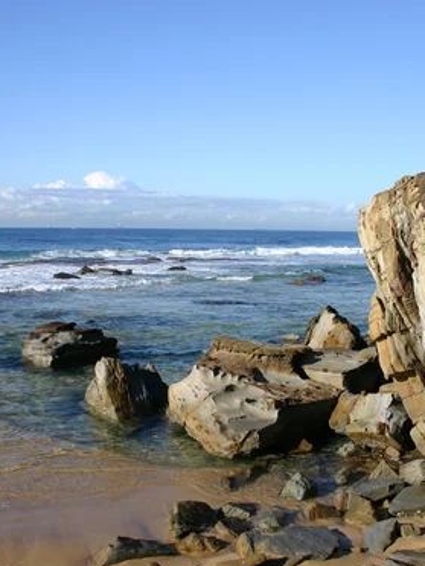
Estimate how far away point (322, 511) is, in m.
7.324
